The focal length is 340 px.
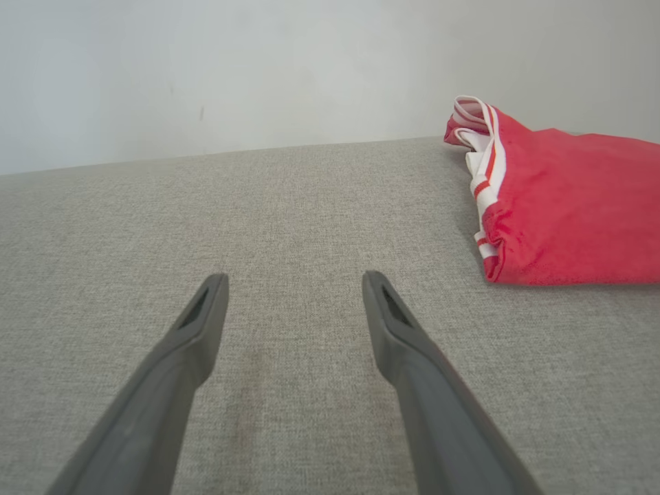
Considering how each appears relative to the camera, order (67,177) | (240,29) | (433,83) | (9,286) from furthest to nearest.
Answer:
(433,83) > (240,29) > (67,177) > (9,286)

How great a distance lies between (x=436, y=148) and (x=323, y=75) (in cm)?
21.4

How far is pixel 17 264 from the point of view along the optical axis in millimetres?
188

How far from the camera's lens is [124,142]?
49.1cm

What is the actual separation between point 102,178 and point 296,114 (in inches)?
10.96

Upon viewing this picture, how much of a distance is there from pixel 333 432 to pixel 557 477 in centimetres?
7.6

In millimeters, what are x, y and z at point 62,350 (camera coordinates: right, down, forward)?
(-122, 47, 140)

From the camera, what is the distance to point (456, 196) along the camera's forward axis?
0.796 ft

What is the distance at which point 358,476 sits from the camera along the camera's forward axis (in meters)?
0.106

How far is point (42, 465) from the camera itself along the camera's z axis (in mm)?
105

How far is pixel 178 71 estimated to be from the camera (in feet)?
1.453

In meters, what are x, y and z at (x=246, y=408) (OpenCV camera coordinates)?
(-0.032, 0.062, 0.122)

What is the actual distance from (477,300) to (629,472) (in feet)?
0.267

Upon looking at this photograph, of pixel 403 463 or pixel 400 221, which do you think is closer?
pixel 403 463

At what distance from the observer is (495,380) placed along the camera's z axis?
13.3 centimetres

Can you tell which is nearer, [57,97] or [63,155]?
[57,97]

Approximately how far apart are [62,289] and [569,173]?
0.961 feet

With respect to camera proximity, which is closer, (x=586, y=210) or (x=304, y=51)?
(x=586, y=210)

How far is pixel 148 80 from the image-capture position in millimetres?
446

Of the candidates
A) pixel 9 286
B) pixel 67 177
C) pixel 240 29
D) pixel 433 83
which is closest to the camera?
pixel 9 286

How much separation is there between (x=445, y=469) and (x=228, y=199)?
223 mm

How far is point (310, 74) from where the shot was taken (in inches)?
17.95

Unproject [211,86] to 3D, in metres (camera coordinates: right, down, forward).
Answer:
(-0.160, -0.217, 0.456)
